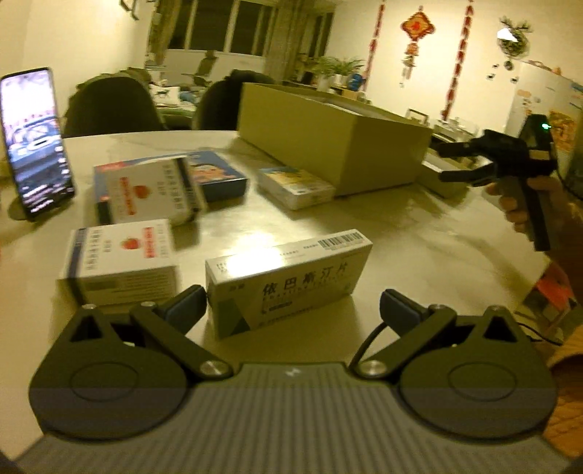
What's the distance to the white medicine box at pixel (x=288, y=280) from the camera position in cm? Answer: 15.1
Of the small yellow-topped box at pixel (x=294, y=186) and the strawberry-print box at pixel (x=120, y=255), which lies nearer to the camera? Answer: strawberry-print box
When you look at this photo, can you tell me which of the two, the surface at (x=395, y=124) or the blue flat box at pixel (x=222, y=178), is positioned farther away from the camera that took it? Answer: surface at (x=395, y=124)
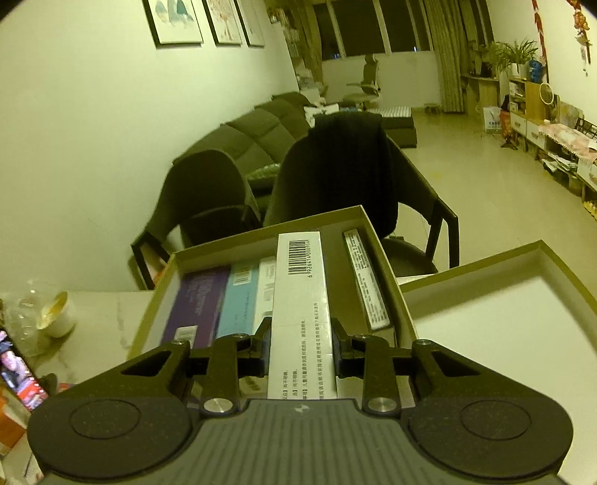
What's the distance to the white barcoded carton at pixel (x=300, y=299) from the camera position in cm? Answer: 12.8
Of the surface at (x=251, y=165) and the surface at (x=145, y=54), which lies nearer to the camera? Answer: surface at (x=145, y=54)
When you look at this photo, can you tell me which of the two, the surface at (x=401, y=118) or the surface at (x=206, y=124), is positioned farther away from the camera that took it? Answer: surface at (x=401, y=118)
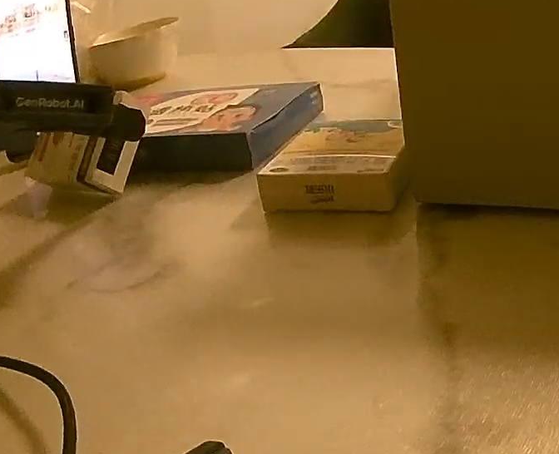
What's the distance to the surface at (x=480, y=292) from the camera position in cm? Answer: 21.7
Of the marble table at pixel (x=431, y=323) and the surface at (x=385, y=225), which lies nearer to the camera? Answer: marble table at pixel (x=431, y=323)
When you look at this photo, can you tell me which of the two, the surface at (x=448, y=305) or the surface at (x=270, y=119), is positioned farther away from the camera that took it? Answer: surface at (x=270, y=119)
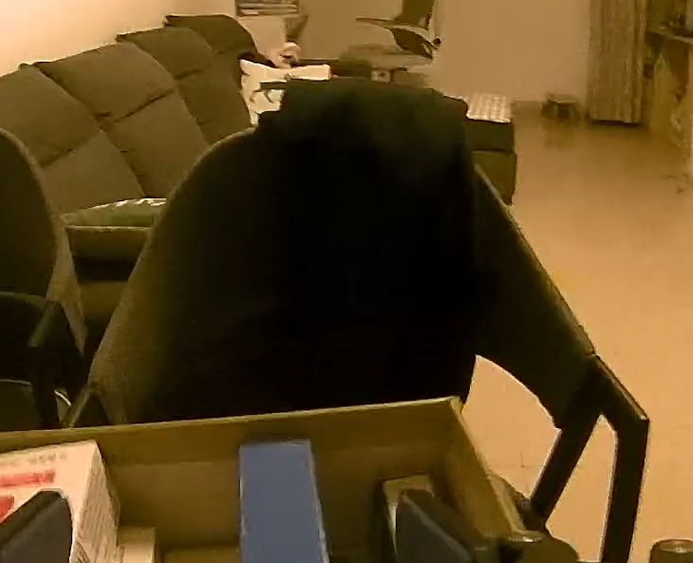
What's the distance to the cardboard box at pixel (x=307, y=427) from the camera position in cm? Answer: 21.9
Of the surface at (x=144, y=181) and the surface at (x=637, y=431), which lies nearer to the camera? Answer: surface at (x=637, y=431)
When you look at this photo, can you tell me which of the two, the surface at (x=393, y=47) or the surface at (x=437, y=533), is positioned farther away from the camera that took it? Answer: surface at (x=393, y=47)
